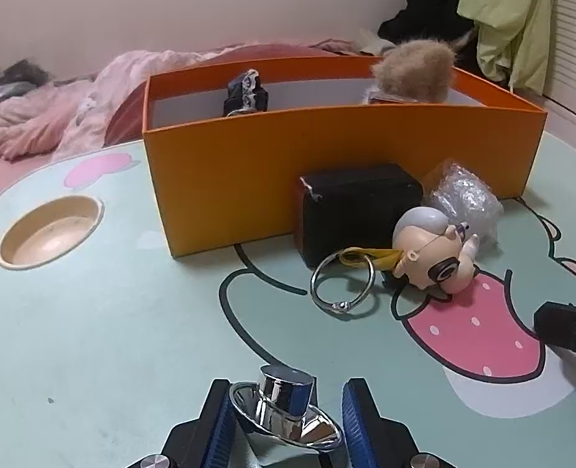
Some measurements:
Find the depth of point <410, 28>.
1178 millimetres

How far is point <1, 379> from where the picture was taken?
128 millimetres

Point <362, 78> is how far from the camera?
280 millimetres

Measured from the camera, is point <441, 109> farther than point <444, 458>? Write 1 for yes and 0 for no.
1

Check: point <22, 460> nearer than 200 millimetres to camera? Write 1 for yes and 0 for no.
1

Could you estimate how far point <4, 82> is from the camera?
1024 millimetres

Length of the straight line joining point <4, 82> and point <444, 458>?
1539 millimetres

